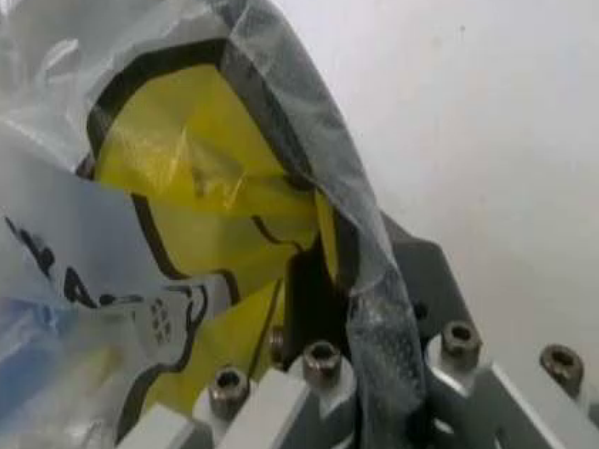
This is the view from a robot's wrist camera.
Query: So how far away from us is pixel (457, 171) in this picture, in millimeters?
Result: 363 mm.
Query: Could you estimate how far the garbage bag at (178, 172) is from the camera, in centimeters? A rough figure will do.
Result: 13 cm.
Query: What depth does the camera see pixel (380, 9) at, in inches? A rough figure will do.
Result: 14 in.
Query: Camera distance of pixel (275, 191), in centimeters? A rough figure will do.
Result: 13 cm.
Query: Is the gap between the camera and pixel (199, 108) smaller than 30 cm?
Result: Yes.
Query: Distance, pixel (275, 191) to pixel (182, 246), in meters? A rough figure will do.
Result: 0.03 m.
